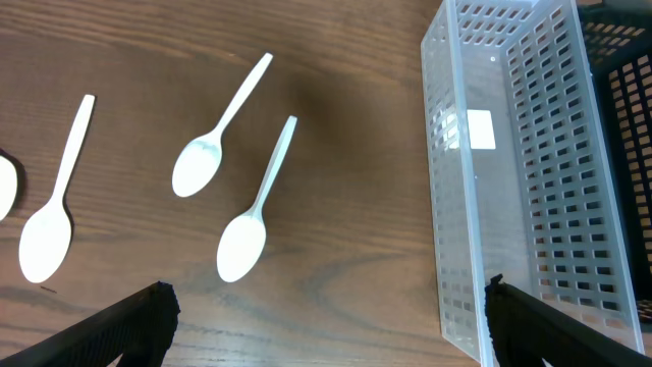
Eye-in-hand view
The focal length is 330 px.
Report fingertip-to-black basket at pixel (616, 30) range. (Unit: centimeters)
44 cm
